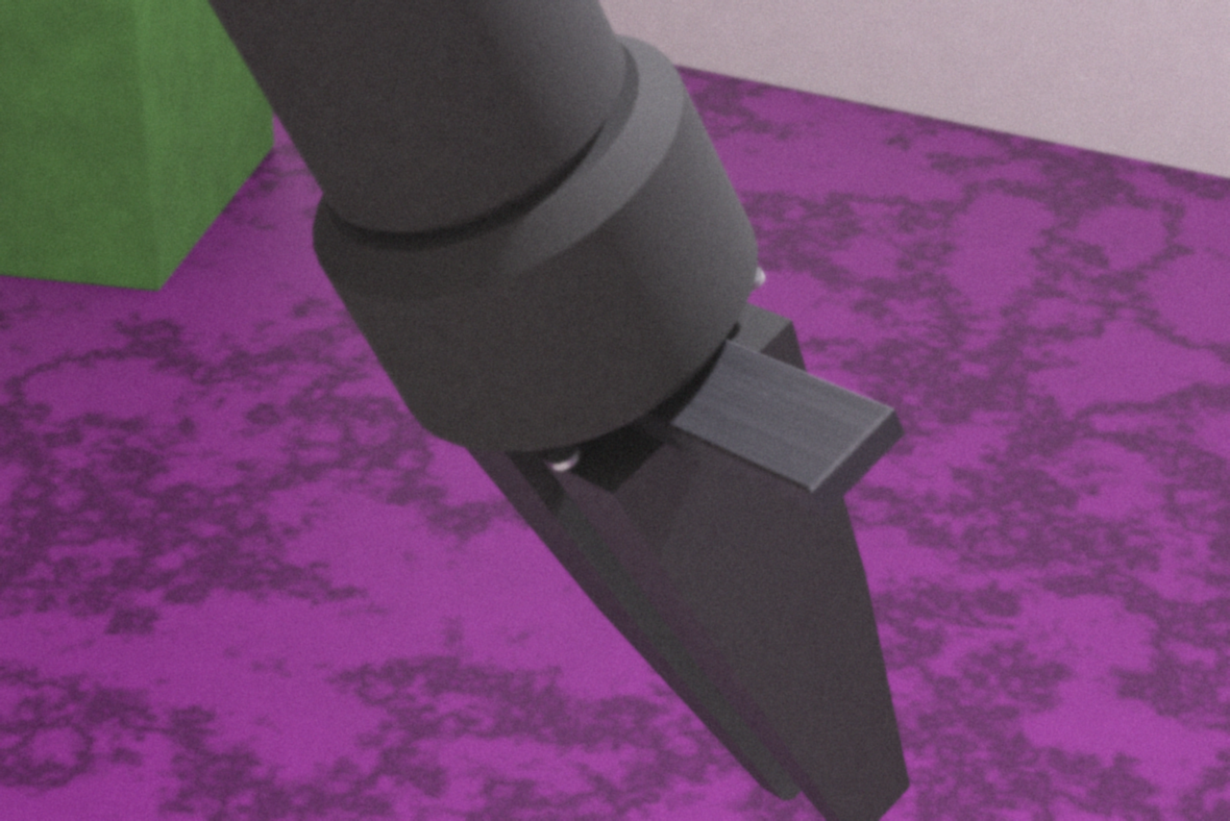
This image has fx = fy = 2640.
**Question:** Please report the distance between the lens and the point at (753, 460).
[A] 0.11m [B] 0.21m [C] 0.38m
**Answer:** [C] 0.38m

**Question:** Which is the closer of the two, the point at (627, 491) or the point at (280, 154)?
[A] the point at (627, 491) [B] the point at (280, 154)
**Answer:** [A] the point at (627, 491)

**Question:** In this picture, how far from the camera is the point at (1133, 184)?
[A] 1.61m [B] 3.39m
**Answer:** [B] 3.39m

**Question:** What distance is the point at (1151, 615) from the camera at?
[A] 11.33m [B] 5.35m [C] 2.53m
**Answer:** [C] 2.53m

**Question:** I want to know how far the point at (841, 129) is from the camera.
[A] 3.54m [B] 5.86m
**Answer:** [A] 3.54m

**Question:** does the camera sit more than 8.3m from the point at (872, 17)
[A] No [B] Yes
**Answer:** [A] No

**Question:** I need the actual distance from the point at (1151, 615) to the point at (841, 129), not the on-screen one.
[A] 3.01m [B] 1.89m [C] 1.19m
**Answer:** [C] 1.19m

